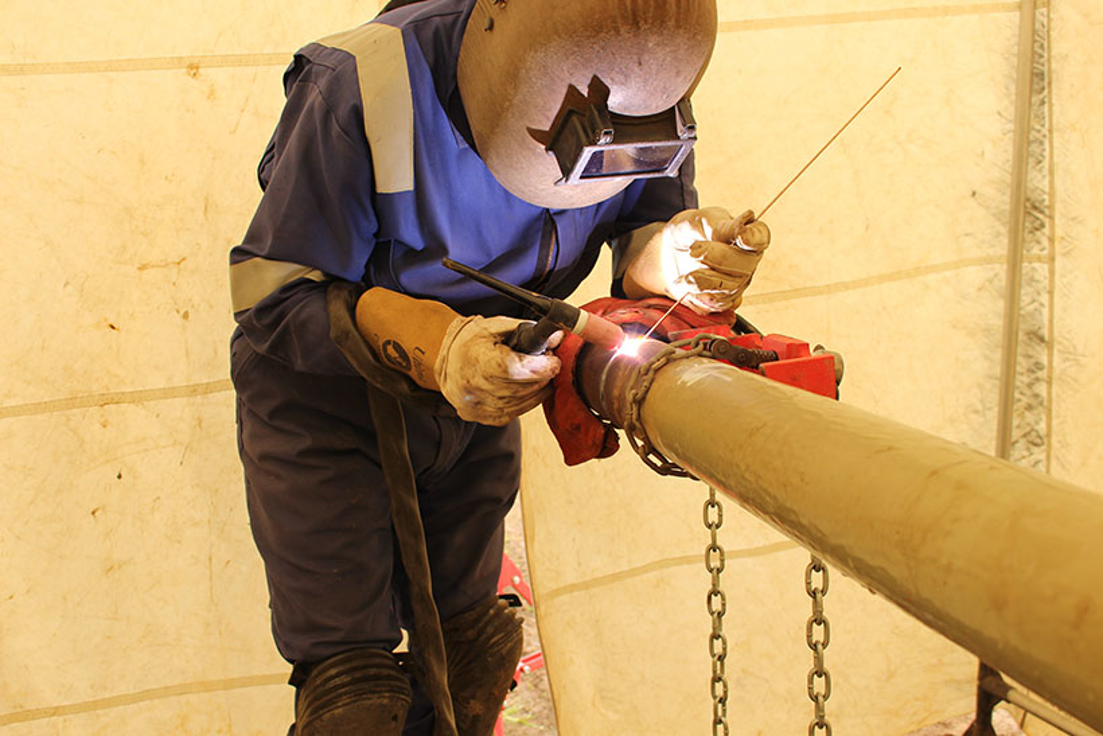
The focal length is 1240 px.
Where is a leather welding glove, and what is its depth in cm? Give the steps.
Pixel: (491, 370)
Edges: (440, 349), (546, 394)
Size in the image = √((546 - 440)² + (394 - 349)²) = 115 px
Physical size ≈ 11.6 cm
Depth = focal length · physical size / size in the image = 1240 · 11.6 / 115 = 125.1 cm
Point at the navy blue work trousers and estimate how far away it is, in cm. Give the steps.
Pixel: (353, 507)
Edges: (232, 373), (474, 604)
Size in the image = √((474 - 232)² + (604 - 373)²) = 335 px
Physical size ≈ 40.0 cm
Depth = focal length · physical size / size in the image = 1240 · 40.0 / 335 = 148.1 cm
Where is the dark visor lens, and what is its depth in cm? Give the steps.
Pixel: (628, 160)
Edges: (583, 167), (681, 150)
Size in the image = √((681 - 583)² + (167 - 150)²) = 99 px
Physical size ≈ 10.2 cm
Depth = focal length · physical size / size in the image = 1240 · 10.2 / 99 = 127.8 cm
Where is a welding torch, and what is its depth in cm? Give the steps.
Pixel: (548, 315)
Edges: (441, 264), (619, 346)
Size in the image = √((619 - 441)² + (346 - 264)²) = 196 px
Physical size ≈ 18.4 cm
Depth = focal length · physical size / size in the image = 1240 · 18.4 / 196 = 116.4 cm
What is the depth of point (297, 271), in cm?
138.8
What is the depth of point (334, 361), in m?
1.389
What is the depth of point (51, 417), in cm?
188.2
